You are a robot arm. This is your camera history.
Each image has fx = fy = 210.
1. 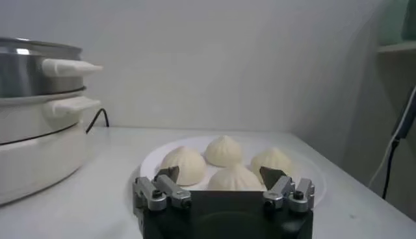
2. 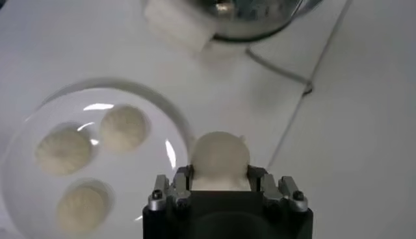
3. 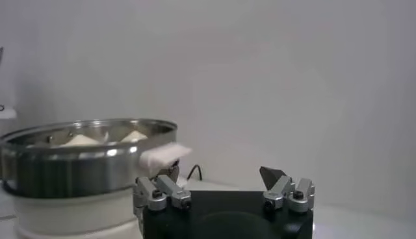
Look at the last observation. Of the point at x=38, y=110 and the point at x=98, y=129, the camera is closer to the point at x=98, y=129.
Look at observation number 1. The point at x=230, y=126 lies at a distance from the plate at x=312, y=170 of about 312 millimetres.
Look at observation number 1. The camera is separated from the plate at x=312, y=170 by 383 millimetres.
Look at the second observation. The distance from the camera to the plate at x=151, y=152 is 458 millimetres.
